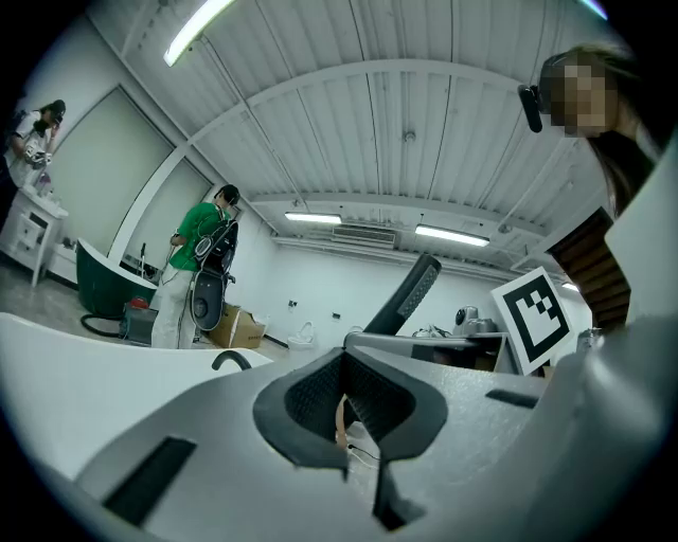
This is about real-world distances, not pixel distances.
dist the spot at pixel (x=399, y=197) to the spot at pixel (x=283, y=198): 7.0 ft
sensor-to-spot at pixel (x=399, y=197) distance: 7.4 ft
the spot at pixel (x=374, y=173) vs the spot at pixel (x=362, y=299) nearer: the spot at pixel (x=374, y=173)
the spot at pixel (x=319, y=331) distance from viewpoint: 11.4 ft
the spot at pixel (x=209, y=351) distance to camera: 2.5 ft
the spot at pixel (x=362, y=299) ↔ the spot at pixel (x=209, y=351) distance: 10.0 ft
